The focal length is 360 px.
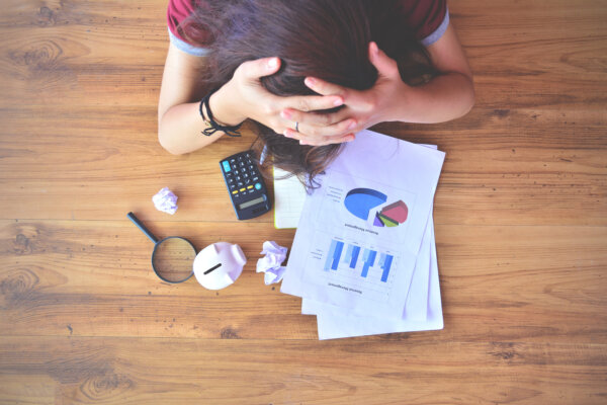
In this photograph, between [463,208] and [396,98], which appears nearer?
[396,98]

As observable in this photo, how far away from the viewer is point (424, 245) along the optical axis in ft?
2.37

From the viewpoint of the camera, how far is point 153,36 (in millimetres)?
776

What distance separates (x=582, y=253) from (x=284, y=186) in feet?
2.06

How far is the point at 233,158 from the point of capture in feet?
2.39

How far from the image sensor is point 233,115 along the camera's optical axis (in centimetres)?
60

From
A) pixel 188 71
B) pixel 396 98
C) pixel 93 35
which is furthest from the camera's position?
pixel 93 35

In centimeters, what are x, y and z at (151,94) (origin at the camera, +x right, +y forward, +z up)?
(-33, 77, 23)

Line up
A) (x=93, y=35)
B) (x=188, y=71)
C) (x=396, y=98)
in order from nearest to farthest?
(x=396, y=98), (x=188, y=71), (x=93, y=35)

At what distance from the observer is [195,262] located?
0.68m

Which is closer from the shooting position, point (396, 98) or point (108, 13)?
point (396, 98)

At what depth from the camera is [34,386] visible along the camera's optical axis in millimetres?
717

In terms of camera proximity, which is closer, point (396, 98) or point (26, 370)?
point (396, 98)

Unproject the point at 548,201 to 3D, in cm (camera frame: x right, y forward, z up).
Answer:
(51, 74, 0)

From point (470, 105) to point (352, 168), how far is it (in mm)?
256

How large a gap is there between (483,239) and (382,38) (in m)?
0.47

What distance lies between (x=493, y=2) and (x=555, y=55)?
0.57ft

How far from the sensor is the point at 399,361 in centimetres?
71

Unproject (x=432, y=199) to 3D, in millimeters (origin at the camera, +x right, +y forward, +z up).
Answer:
(264, 729, 5)

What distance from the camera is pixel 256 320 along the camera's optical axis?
71cm

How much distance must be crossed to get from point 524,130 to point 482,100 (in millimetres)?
107

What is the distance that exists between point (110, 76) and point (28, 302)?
0.50m

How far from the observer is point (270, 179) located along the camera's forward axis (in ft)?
2.39
